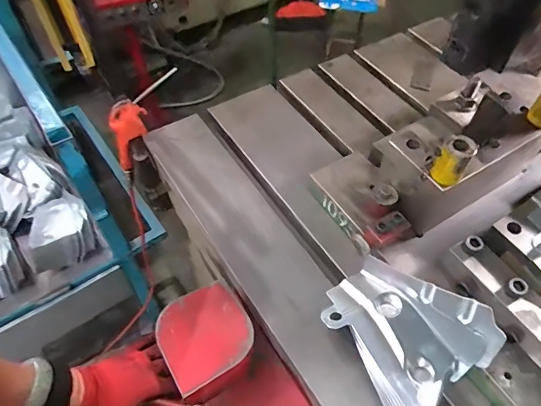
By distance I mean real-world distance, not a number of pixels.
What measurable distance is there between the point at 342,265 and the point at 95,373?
1.264 feet

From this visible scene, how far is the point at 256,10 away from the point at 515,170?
1.702 metres

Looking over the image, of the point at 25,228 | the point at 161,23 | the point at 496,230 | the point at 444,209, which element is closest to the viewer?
the point at 496,230

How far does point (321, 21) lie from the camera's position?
2287mm

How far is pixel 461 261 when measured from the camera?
1.791ft

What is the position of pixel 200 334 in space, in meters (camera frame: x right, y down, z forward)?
(-0.090, 0.171, 0.540)

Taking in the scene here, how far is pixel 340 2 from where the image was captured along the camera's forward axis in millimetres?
1846

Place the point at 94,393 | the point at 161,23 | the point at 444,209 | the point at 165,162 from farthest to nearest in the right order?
the point at 161,23 → the point at 165,162 → the point at 444,209 → the point at 94,393

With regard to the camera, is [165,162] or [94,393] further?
[165,162]

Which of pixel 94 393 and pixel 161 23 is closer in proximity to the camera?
pixel 94 393

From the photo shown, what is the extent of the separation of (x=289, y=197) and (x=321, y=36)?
1873 millimetres

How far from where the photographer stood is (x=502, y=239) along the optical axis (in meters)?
0.542

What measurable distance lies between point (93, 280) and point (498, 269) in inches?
33.37

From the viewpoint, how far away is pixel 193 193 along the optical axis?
2.341ft

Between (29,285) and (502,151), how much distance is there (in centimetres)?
96.1

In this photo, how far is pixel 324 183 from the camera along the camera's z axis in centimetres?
66.5

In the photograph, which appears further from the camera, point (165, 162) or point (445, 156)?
point (165, 162)

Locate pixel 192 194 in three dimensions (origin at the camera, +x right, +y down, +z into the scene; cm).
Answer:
(-13.1, -1.4, 71.4)

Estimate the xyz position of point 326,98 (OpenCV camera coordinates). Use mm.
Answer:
(106, -195, 780)

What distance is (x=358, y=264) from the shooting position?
1.900 feet

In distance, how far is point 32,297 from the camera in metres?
0.934

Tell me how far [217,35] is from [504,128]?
1.780 metres

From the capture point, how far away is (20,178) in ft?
3.408
